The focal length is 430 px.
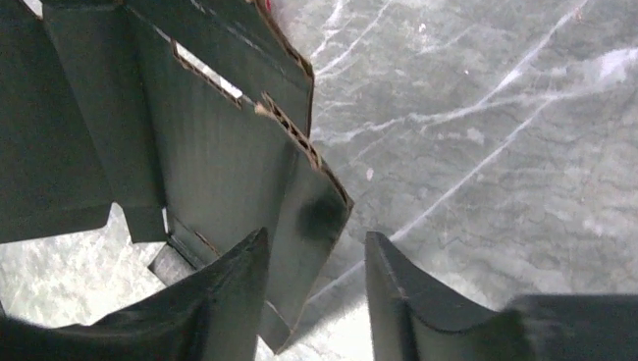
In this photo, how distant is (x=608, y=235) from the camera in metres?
0.150

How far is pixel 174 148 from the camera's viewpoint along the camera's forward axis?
0.182m

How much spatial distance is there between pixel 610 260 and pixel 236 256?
0.132 meters

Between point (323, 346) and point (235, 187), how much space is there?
0.103 metres

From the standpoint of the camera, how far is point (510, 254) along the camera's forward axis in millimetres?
169

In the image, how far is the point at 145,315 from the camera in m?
0.076

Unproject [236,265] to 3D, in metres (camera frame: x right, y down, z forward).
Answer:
(-0.021, 0.021, 0.107)

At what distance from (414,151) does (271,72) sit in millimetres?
104

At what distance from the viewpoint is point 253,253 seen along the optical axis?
0.398 ft

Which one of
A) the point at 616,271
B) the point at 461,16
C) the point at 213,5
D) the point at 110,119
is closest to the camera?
the point at 213,5

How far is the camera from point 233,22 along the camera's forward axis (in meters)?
0.116

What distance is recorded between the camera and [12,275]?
46.7 cm

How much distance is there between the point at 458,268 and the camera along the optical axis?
181mm

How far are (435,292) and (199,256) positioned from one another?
0.183 m

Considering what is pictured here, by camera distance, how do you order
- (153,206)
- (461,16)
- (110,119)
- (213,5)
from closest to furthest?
(213,5) → (110,119) → (461,16) → (153,206)

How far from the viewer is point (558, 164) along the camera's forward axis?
164 millimetres

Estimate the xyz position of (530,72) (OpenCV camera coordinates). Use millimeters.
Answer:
(88, -45, 175)

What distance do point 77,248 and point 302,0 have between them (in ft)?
0.978

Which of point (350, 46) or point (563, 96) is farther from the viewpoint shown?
point (350, 46)

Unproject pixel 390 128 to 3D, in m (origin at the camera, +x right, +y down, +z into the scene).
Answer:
(0.035, -0.026, 0.211)

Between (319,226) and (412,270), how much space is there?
0.146 ft

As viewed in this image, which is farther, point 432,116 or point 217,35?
point 432,116

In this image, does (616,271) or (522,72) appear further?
(522,72)
